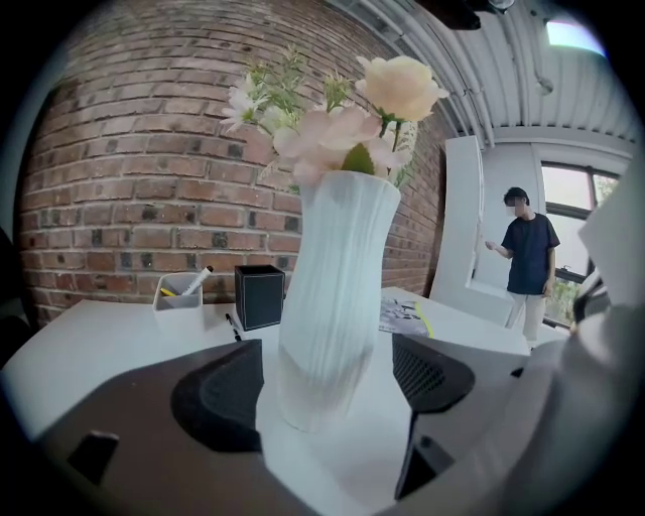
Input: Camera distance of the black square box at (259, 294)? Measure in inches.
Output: Looks like 10.8 inches.
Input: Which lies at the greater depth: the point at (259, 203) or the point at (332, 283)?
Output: The point at (259, 203) is further.
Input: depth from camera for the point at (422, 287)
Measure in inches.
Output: 41.5 inches.
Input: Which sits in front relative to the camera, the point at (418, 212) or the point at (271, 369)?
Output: The point at (271, 369) is closer.
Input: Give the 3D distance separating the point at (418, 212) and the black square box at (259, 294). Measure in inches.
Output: 37.8 inches or so.
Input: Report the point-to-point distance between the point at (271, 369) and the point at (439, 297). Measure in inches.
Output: About 48.2 inches.
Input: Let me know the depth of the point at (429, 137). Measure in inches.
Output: Somewhere near 31.8 inches.
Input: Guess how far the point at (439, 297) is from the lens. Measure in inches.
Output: Maybe 38.1 inches.
